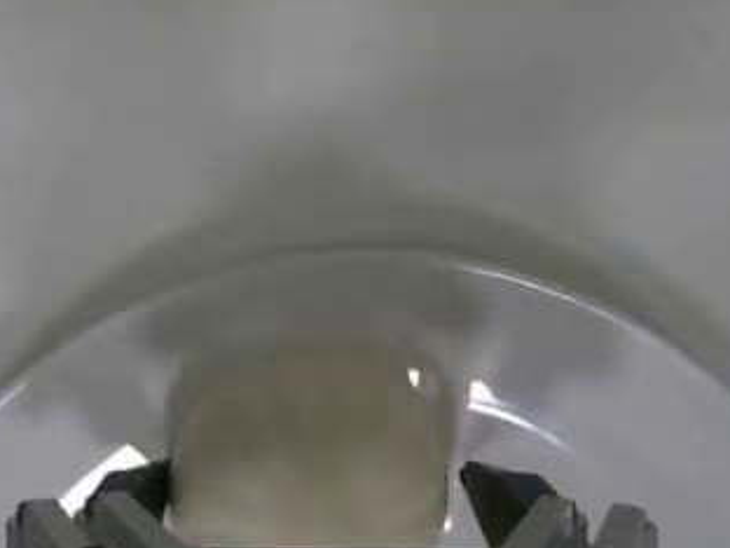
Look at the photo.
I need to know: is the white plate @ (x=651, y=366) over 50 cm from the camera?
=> no
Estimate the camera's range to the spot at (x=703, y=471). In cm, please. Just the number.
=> 24.6
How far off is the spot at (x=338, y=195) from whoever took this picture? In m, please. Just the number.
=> 0.254
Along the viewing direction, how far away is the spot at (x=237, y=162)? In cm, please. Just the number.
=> 25.0
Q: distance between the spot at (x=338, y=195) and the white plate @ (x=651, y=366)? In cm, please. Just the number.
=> 10.9
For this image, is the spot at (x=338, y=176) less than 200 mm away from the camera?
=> no
